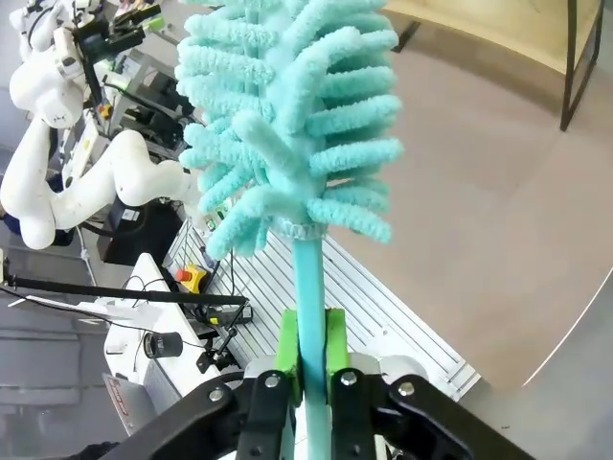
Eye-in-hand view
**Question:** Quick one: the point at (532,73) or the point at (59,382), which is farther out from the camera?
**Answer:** the point at (59,382)

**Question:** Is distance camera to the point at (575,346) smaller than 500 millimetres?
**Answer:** nope

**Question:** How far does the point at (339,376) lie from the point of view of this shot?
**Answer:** around 102 millimetres

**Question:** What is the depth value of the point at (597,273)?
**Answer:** around 409 millimetres

